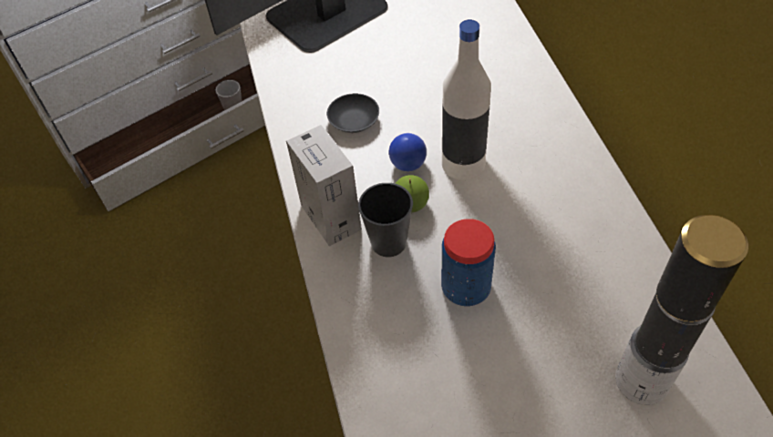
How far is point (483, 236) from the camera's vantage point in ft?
3.502

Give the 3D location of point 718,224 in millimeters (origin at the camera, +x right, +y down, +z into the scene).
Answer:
(347, 6, 790)

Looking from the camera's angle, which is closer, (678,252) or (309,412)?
(678,252)

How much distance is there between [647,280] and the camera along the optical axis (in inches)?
45.72

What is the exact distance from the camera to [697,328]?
87.1 centimetres

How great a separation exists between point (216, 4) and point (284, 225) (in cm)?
81.7

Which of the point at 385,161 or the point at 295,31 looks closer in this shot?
the point at 385,161

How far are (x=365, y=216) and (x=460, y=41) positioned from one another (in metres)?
0.303

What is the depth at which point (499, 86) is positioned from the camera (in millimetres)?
1430

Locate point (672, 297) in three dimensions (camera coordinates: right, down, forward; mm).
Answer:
(317, 88, 839)

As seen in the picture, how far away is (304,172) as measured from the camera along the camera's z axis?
1.137 meters

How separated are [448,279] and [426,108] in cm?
41.9

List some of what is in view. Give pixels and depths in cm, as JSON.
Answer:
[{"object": "can", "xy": [701, 267], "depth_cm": 77.4}, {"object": "bowl", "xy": [353, 112], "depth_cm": 140.5}]

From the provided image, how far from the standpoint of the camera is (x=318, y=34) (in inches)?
60.39

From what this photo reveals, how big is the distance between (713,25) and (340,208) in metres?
1.851

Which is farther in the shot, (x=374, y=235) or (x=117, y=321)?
(x=117, y=321)

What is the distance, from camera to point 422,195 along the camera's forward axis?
122.6 cm

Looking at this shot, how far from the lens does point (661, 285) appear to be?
2.814 ft
